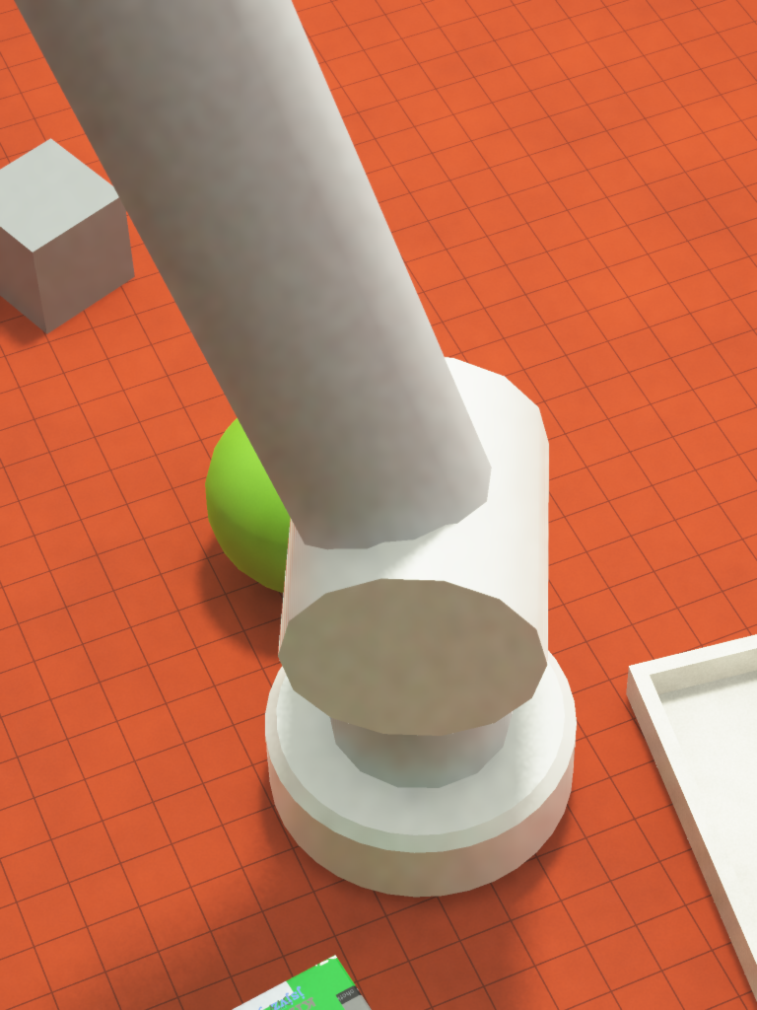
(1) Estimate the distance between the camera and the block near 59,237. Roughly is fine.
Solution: 0.95 meters
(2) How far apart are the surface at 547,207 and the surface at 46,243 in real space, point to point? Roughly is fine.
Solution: 0.21 meters
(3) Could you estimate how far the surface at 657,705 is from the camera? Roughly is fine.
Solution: 0.84 meters
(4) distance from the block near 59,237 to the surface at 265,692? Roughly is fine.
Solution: 0.20 meters
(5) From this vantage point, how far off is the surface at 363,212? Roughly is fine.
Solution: 0.64 meters
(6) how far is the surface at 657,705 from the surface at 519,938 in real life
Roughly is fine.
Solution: 0.09 meters
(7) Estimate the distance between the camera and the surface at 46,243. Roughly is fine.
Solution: 0.95 meters
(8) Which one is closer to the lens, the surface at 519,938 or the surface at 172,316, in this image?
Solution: the surface at 519,938
